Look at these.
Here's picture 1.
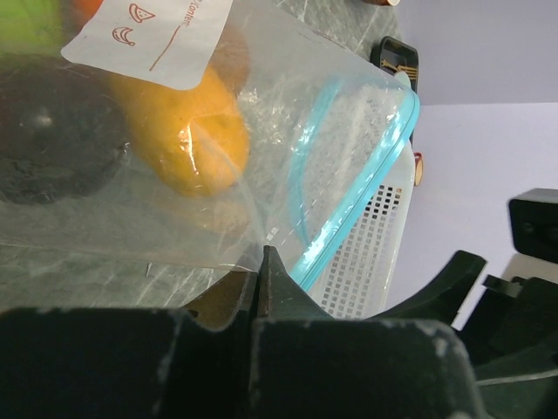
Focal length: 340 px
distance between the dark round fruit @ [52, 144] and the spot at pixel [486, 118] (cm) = 90.7
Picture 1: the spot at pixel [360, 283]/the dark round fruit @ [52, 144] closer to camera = dark round fruit @ [52, 144]
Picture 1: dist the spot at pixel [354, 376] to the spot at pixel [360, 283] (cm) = 50.3
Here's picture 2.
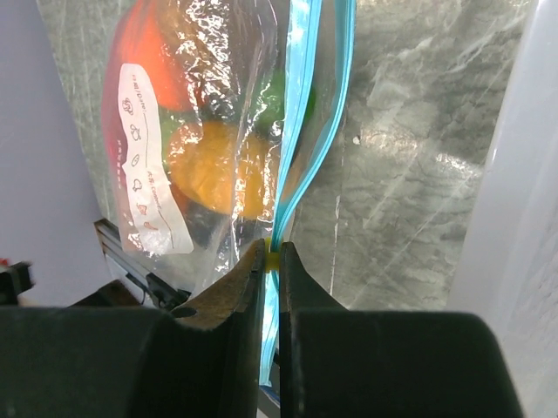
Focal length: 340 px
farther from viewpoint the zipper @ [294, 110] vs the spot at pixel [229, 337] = zipper @ [294, 110]
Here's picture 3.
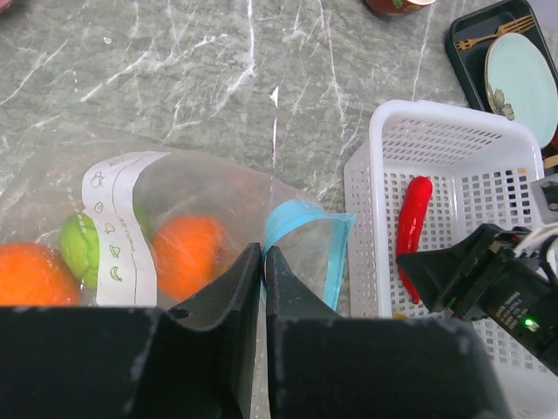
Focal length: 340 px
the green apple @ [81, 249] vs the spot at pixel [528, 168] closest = green apple @ [81, 249]
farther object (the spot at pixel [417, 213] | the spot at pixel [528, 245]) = spot at pixel [417, 213]
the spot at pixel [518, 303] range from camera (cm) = 28.2
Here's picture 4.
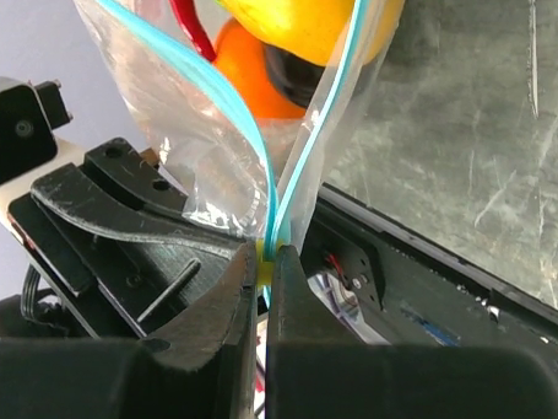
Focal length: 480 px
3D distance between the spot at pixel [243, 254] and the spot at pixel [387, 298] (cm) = 30.2
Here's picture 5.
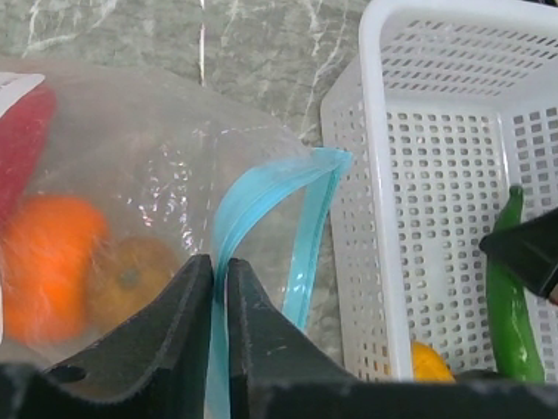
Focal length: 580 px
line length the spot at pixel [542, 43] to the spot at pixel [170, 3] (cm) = 26.7
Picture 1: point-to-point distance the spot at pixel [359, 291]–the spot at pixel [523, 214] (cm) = 31.7
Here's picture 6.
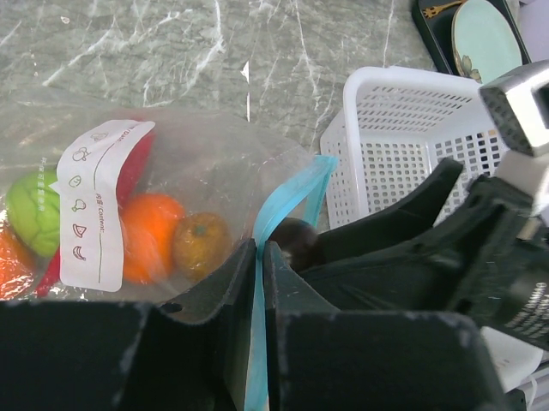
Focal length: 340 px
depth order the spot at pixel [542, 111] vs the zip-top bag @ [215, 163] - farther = zip-top bag @ [215, 163]
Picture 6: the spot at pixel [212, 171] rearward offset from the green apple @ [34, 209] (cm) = 11.4
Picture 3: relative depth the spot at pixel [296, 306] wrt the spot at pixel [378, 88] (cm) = -37.8
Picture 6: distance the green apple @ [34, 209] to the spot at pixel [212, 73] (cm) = 22.0
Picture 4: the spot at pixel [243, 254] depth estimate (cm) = 13.3
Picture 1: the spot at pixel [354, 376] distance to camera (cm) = 3.0
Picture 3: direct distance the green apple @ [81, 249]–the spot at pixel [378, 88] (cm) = 40.2
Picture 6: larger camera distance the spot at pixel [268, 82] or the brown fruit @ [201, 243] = spot at pixel [268, 82]
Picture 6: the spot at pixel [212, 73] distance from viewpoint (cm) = 36.2
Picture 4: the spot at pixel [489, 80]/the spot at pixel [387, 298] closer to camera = spot at pixel [489, 80]
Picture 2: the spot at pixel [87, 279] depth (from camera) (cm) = 68.4
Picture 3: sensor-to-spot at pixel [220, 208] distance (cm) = 35.1
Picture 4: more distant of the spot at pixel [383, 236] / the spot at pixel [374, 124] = spot at pixel [383, 236]
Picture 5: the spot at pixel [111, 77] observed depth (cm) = 35.3
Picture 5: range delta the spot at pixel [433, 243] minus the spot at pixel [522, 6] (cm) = 7.2
